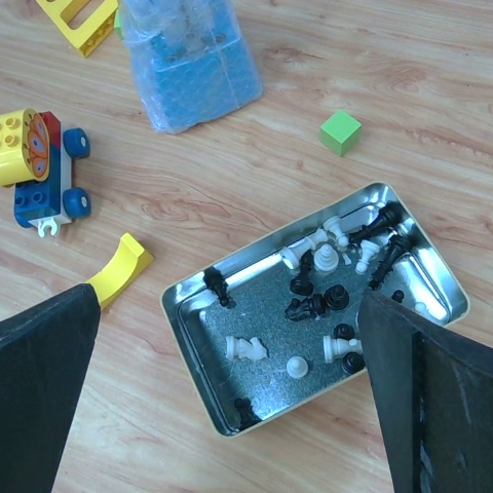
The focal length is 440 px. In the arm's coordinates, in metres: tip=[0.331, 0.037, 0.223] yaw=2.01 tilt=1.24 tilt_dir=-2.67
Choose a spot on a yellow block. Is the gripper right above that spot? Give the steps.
Yellow block: pixel (16, 136)
Going straight down, the gripper lands at: (270, 361)
Error right in the picture ≈ -0.186 m
Error up in the picture ≈ 0.163 m
Picture right, in the arm's axes = (cos(yaw), sin(yaw)) = (cos(2.01), sin(2.01)) = (-0.425, 0.905)
Picture up, in the arm's axes = (-sin(yaw), cos(yaw)) = (-0.905, -0.425)
Move = error right × picture right + error up × picture up = -0.186 × (-0.425, 0.905) + 0.163 × (-0.905, -0.425) = (-0.068, -0.238) m
Target = tip + move = (0.331, 0.037) + (-0.068, -0.238) = (0.263, -0.201) m
Distance to move = √((-0.068)² + (-0.238)²) = 0.248 m
Lined up (within 0.02 m)? 0.248 ≥ 0.02, so no
